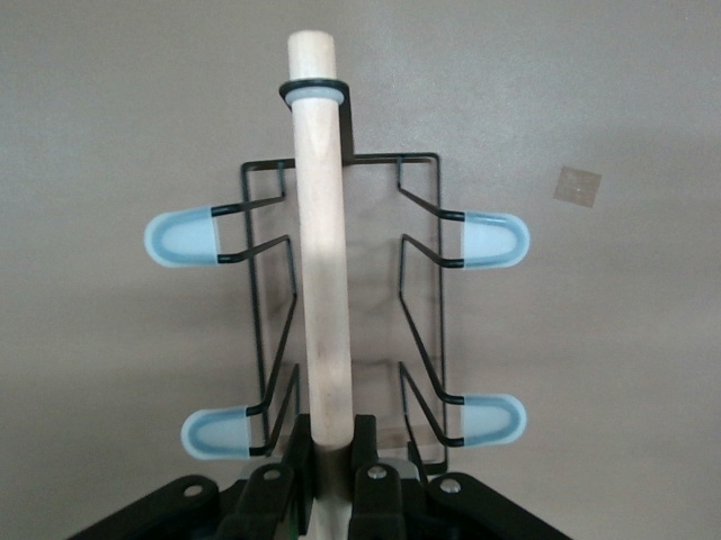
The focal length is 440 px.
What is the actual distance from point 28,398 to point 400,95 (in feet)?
1.153

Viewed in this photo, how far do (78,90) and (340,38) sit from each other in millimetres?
179

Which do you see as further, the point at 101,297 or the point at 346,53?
the point at 101,297

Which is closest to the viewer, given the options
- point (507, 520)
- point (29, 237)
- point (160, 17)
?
point (507, 520)

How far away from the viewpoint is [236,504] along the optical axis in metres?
0.105

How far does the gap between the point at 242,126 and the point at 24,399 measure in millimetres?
262

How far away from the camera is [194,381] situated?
1.066 feet

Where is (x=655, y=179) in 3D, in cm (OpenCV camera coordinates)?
(20.6, -6.8, 30.6)

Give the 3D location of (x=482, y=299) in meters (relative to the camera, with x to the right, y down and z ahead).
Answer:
(0.086, 0.018, 0.318)

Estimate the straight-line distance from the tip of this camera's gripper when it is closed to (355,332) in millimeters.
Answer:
157

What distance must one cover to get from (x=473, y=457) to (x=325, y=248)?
278mm

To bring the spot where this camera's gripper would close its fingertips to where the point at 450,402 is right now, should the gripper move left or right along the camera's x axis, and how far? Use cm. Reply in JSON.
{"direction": "right", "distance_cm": 4.8}

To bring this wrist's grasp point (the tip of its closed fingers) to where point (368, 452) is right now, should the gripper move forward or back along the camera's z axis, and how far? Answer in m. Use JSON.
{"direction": "back", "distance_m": 0.032}

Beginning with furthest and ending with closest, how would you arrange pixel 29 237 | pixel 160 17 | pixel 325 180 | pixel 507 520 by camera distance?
pixel 29 237
pixel 160 17
pixel 325 180
pixel 507 520

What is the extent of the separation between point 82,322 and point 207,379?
9.9 centimetres

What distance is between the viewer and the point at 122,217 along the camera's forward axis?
304 millimetres

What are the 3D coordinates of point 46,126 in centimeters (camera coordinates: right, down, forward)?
(-21.5, -10.1, 29.4)

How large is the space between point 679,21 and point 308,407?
1.217 ft

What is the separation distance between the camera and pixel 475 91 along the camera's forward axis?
295 mm

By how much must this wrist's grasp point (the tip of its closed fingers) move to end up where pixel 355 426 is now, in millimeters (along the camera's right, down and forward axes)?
(7, -10, -15)

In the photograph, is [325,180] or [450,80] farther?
[450,80]

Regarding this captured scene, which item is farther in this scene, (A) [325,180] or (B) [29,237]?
(B) [29,237]

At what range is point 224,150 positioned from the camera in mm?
298

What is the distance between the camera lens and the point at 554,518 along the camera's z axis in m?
0.347

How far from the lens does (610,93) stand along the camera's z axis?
29.7cm

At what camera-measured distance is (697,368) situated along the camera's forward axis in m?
0.329

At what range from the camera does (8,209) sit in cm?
30.2
